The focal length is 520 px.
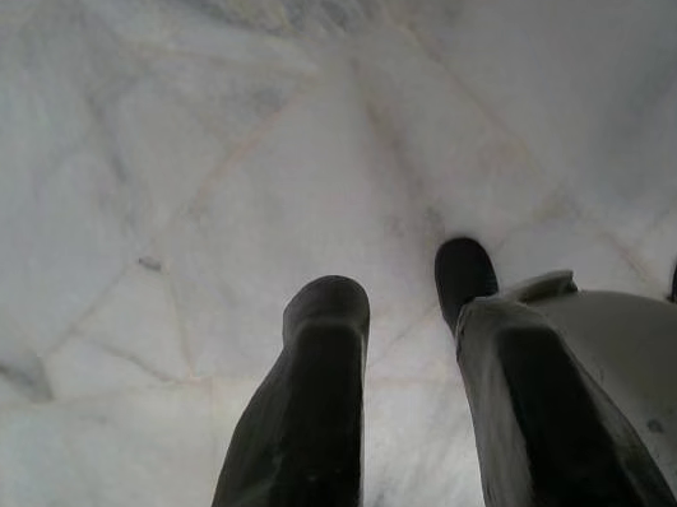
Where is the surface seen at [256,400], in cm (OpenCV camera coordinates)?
(-1.1, 2.0, 7.3)

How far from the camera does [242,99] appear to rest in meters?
0.647

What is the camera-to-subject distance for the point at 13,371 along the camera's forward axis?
28.63 inches

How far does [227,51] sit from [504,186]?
0.376 metres

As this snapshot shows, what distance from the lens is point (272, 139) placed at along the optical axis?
2.118 feet

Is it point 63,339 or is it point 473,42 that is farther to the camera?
point 63,339

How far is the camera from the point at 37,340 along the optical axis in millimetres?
718

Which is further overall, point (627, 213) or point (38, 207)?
point (38, 207)

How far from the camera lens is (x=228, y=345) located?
675 mm

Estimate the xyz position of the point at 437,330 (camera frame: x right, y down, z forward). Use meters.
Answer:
(0.123, 0.095, 0.634)

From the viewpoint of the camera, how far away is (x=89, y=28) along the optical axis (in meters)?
0.668

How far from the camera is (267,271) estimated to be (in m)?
0.660

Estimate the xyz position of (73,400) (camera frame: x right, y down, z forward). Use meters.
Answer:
(-0.356, 0.198, 0.716)

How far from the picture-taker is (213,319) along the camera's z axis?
67.5cm

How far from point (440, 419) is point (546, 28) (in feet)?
1.595

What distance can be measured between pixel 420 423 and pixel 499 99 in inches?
16.00

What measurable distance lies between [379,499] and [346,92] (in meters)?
0.513

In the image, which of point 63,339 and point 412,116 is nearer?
point 412,116

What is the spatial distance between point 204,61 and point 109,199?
0.216m

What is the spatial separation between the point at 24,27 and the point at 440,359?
675mm

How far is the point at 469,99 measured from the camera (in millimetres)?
608
